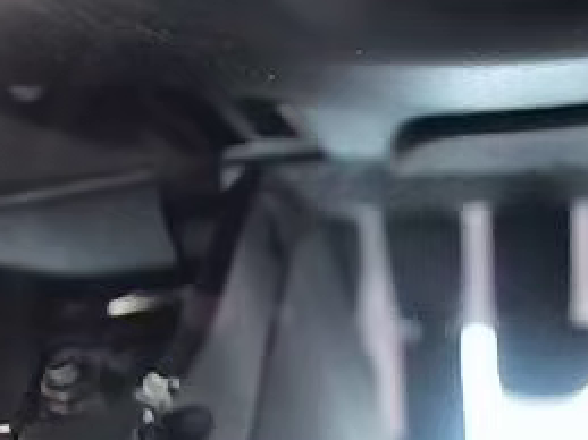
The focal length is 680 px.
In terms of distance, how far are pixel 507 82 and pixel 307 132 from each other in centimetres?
1.7

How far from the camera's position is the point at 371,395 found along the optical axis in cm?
7.9

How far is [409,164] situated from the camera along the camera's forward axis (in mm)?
66

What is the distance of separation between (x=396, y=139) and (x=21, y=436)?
0.127 feet

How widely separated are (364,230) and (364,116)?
25mm

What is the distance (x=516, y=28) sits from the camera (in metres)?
0.05

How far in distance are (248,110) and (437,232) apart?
0.118 ft

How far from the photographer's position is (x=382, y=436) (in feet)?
0.26

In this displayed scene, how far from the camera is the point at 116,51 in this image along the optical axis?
0.184 feet

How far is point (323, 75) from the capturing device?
55 mm

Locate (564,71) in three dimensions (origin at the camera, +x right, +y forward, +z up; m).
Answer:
(0.021, 0.052, 0.011)

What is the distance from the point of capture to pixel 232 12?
2.03 inches

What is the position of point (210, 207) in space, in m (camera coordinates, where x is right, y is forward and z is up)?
(-0.007, 0.062, 0.001)

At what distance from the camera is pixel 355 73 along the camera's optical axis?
54 millimetres

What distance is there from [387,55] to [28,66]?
2.9 centimetres

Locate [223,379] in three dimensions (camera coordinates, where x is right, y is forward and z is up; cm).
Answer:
(-0.6, 5.9, -1.4)

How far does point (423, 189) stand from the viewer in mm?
73

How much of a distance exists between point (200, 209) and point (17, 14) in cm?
1.9
